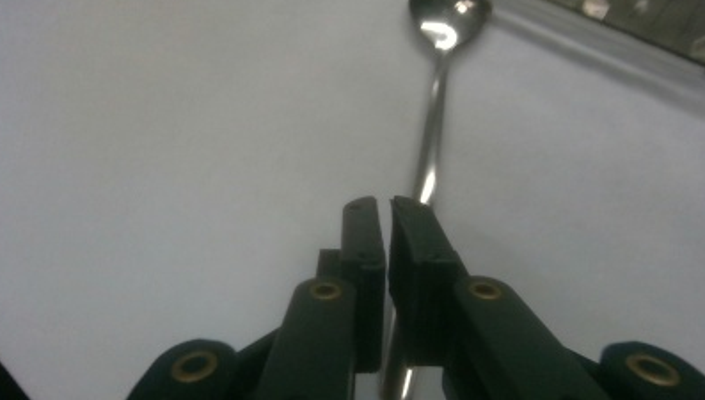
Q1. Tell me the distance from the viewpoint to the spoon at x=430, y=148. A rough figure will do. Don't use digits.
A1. One hundred forty-seven millimetres

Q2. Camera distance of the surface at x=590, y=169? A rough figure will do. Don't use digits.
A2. One hundred forty millimetres

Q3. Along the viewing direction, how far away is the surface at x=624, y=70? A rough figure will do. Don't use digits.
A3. One hundred fifty-nine millimetres

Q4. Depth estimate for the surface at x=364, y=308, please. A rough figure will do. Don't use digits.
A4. Seventy-three millimetres

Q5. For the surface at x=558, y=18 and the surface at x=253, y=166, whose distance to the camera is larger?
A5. The surface at x=558, y=18

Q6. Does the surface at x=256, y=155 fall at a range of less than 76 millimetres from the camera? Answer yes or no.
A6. No

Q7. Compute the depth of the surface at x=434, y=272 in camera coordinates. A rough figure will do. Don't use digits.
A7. Seventy-two millimetres

